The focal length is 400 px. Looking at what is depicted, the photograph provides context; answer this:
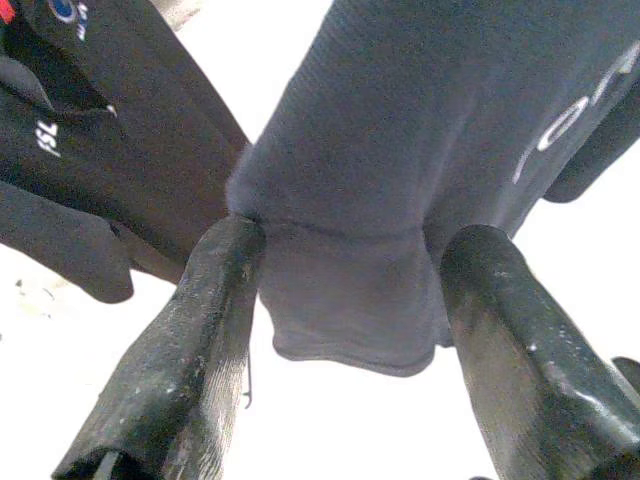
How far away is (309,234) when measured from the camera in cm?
10.7

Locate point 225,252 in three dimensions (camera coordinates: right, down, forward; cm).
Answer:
(-1.9, 0.2, 8.0)

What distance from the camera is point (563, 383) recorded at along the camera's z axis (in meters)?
0.056

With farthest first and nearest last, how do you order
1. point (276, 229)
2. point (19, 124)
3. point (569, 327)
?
point (19, 124), point (276, 229), point (569, 327)

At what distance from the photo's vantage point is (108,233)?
455mm

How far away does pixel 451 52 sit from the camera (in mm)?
73

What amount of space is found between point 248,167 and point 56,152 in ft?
1.344

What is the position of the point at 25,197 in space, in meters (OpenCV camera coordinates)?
(-0.279, -0.043, 0.374)

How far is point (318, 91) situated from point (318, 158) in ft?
0.051

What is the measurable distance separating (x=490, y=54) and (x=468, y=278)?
0.044m

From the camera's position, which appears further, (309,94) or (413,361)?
(413,361)

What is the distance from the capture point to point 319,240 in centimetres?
10.9

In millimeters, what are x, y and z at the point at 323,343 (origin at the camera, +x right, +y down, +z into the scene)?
(0, 42, 170)

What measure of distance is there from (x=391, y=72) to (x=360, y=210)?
0.034 m

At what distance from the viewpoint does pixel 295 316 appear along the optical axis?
15.0 centimetres

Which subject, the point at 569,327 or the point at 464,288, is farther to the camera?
the point at 464,288

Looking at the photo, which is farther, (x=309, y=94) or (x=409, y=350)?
(x=409, y=350)

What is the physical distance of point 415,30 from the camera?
6.8 cm

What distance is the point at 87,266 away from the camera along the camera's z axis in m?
0.426

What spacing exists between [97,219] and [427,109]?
458 millimetres

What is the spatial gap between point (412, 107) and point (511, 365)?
0.050m

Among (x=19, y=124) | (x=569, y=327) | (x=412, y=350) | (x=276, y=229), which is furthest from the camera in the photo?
(x=19, y=124)

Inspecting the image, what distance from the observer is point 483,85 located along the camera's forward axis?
3.31 inches
